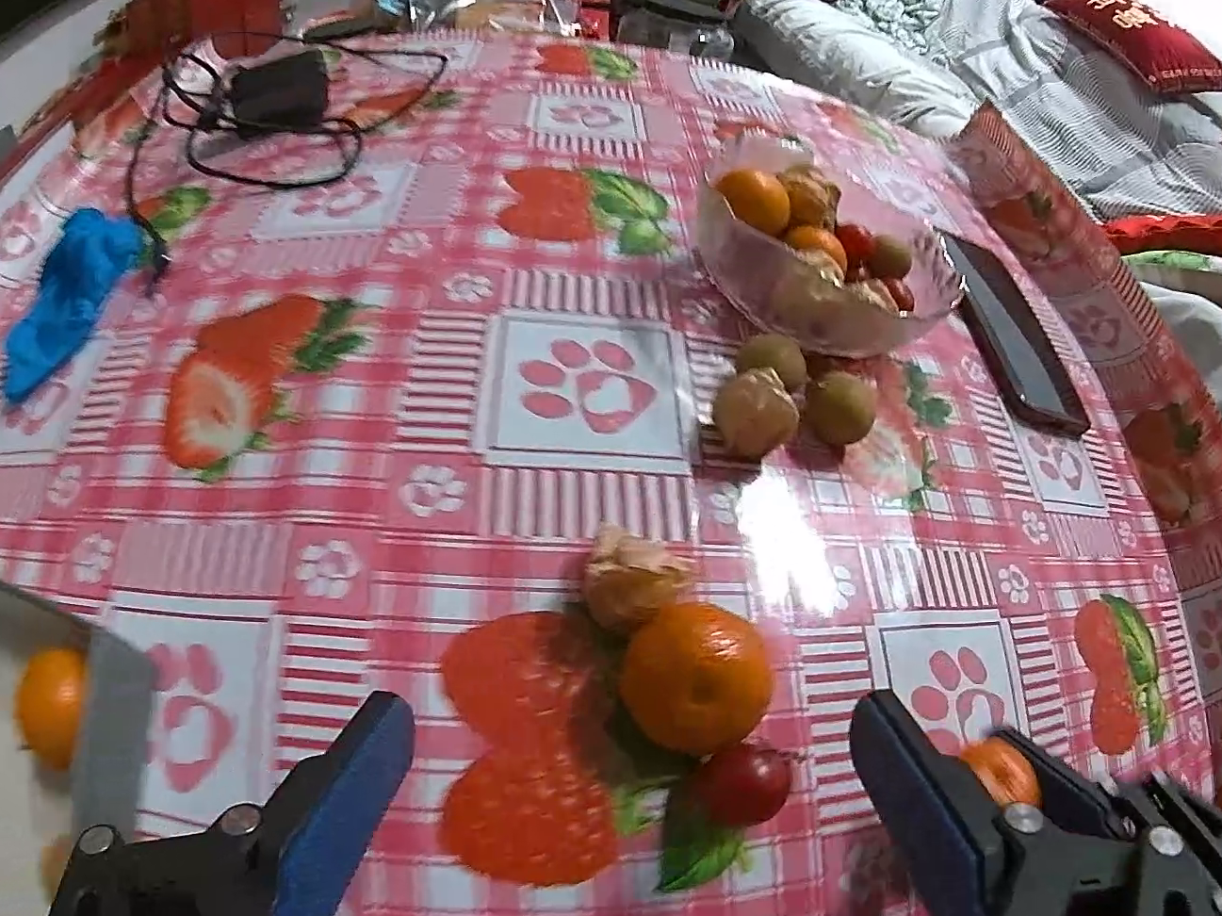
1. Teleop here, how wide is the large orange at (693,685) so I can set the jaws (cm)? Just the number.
3.6
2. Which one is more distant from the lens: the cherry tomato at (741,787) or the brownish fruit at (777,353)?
brownish fruit
